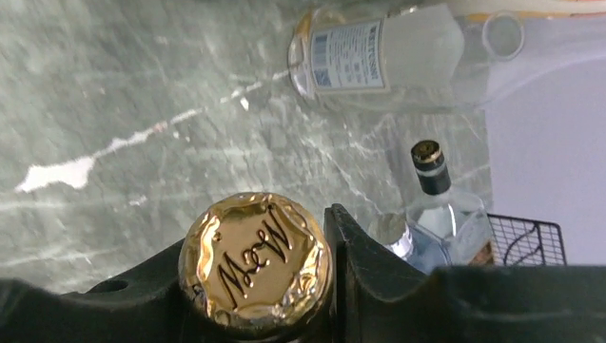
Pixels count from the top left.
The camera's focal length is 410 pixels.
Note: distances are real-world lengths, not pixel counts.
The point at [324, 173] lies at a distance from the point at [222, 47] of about 15.0 cm.
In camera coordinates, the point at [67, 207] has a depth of 22.1 cm.
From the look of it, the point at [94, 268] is 23.5 cm from the camera.
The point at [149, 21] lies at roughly 24.4 cm from the camera.
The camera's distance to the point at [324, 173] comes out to 37.7 cm.
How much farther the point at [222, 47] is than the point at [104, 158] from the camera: 5.0 cm.
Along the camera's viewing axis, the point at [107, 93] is 23.1 cm out.
